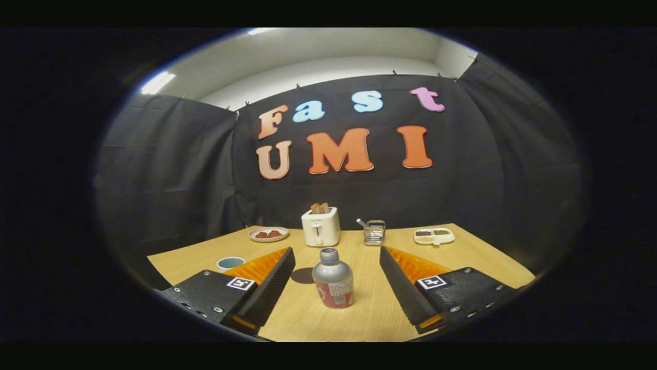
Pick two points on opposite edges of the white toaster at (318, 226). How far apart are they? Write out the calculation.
Real size ≈ 14.9 cm
Edge pixels: (303, 229), (339, 224)
Size in the image = √((339 − 303)² + (229 − 224)²) = 36 px
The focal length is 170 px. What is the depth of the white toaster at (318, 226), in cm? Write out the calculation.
Distance = focal length × real size ÷ size in the image = 170 × 14.9 ÷ 36 = 70.4 cm
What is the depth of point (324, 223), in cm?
65.1
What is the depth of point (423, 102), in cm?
75.7
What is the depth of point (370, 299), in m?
0.28
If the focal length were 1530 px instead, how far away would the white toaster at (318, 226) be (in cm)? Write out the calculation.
Distance = focal length × real size ÷ size in the image = 1530 × 14.9 ÷ 36 = 633.2 cm
